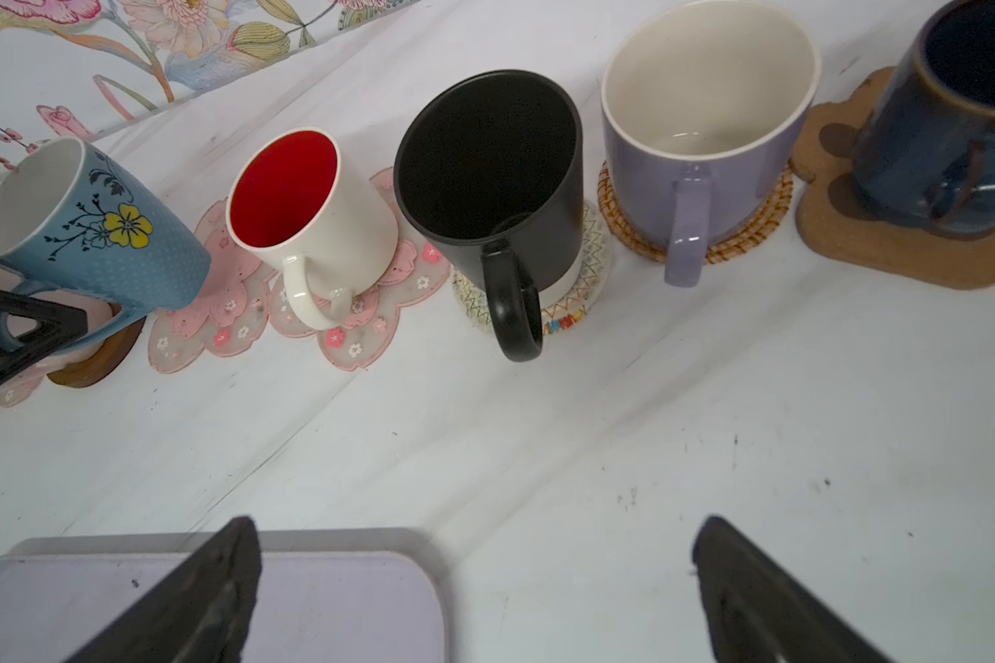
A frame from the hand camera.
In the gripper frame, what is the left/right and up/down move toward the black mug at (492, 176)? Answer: right 1.5 cm; up 2.6 cm
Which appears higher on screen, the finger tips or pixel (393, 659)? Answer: the finger tips
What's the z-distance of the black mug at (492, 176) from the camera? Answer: 26.2 cm
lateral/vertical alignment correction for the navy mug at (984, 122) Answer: right 18.6 cm; up 6.6 cm
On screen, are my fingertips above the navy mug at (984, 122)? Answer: no
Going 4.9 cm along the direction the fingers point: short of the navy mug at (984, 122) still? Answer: yes
